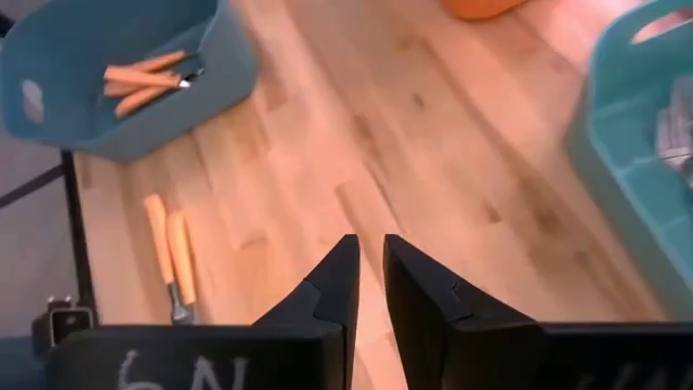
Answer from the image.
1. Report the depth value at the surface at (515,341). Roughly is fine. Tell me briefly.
The surface at (515,341) sits 4 cm from the camera.
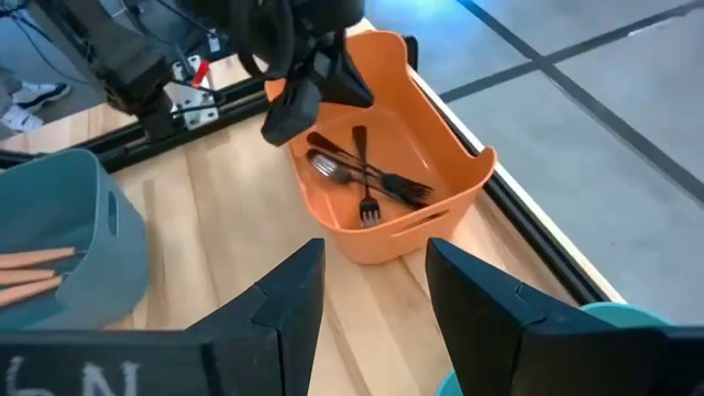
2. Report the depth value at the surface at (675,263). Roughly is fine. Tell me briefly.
The surface at (675,263) sits 118 cm from the camera.
